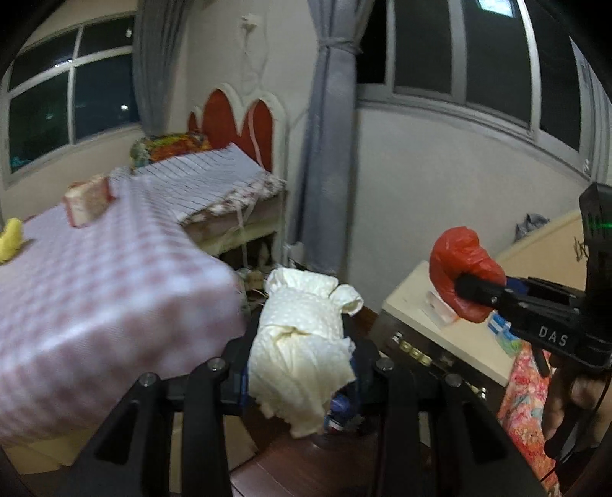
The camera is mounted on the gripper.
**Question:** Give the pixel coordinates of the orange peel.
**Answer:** The camera can't see the orange peel from here.

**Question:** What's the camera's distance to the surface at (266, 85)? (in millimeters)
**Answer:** 965 mm

